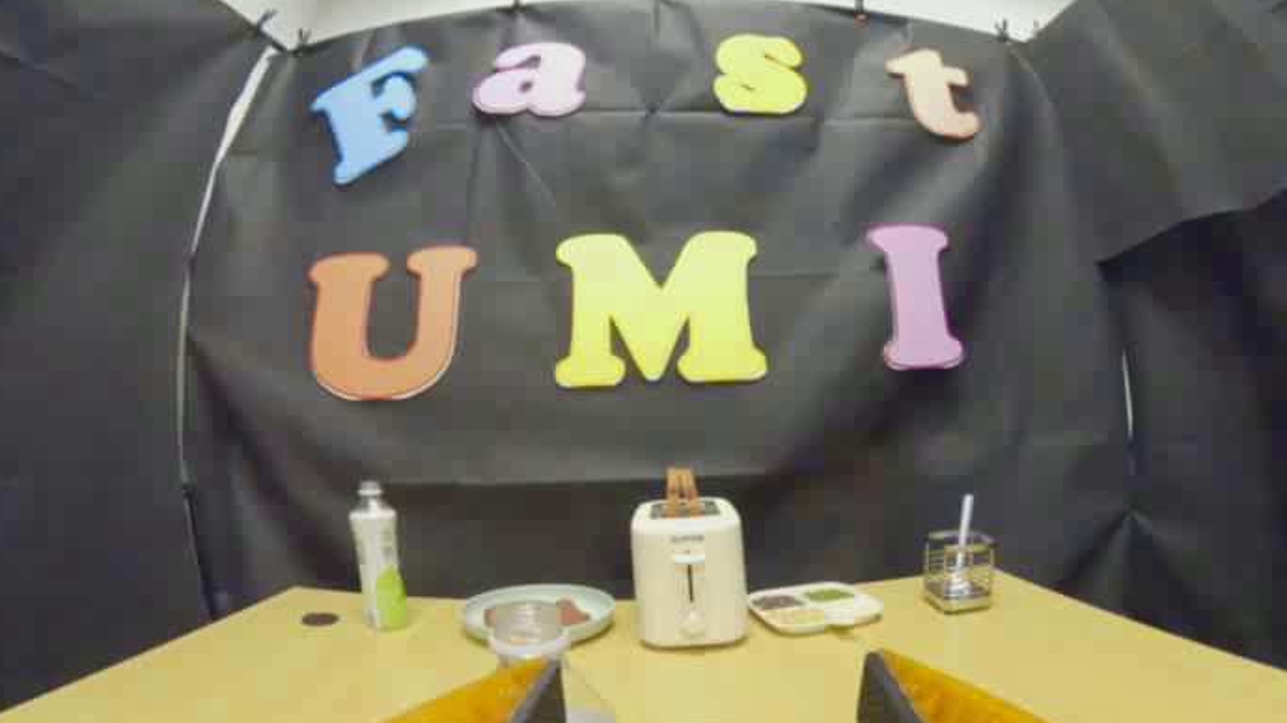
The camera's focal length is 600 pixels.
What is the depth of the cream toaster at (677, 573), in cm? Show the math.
Real size: about 12.0 cm
Edge pixels: (633, 576), (743, 569)
Apparent size = sqrt((743 - 633)^2 + (576 - 569)^2) = 110 px
Depth = focal length * real size / apparent size = 600 * 12.0 / 110 = 65.5 cm
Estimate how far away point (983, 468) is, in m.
0.991
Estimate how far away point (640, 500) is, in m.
0.908
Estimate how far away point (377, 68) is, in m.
0.878
